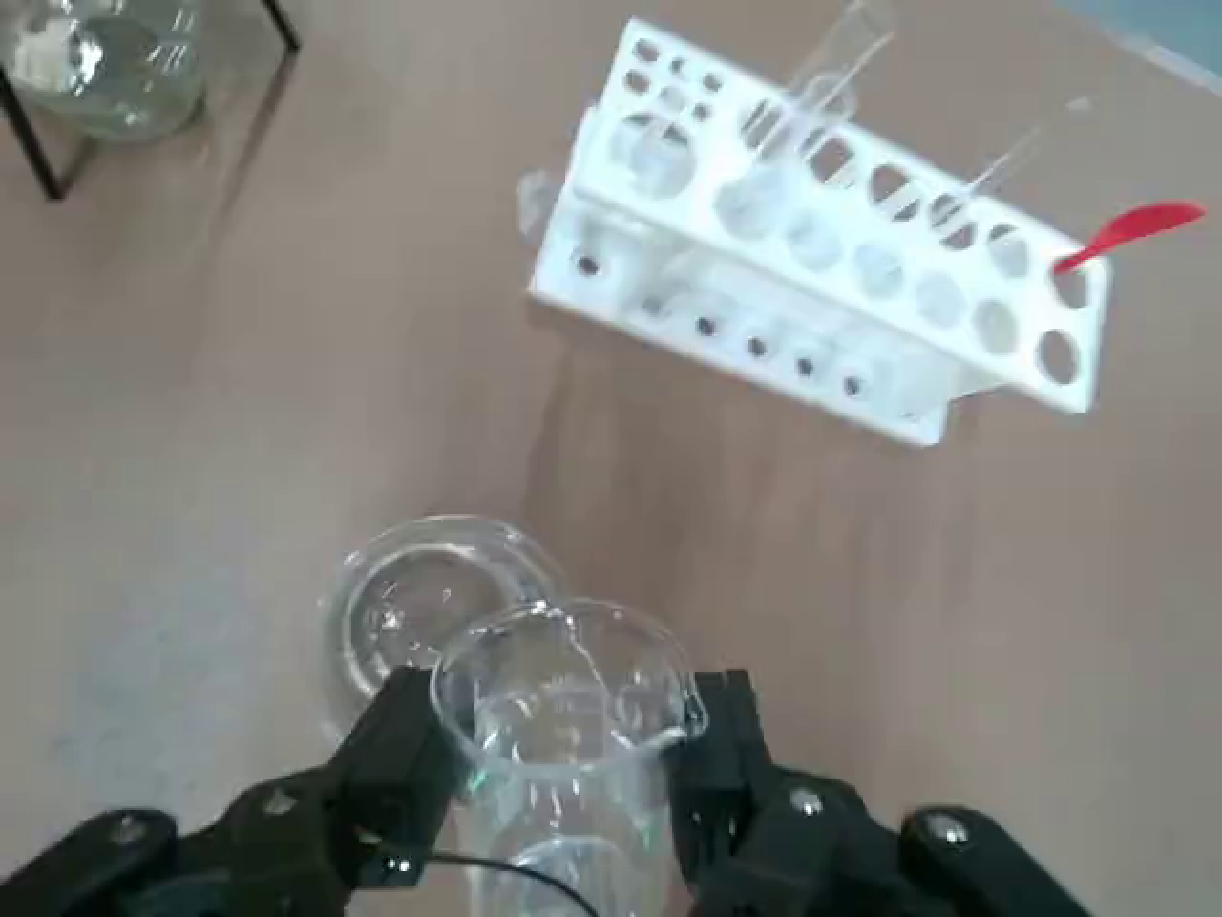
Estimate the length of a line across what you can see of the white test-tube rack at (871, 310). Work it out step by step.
Physical size: about 12.1 cm
Opposite edges: (785, 394), (883, 141)
Apparent size = sqrt((883 - 785)^2 + (394 - 141)^2) = 271 px
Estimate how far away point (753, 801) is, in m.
0.105
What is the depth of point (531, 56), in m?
0.350
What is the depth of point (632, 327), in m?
0.340
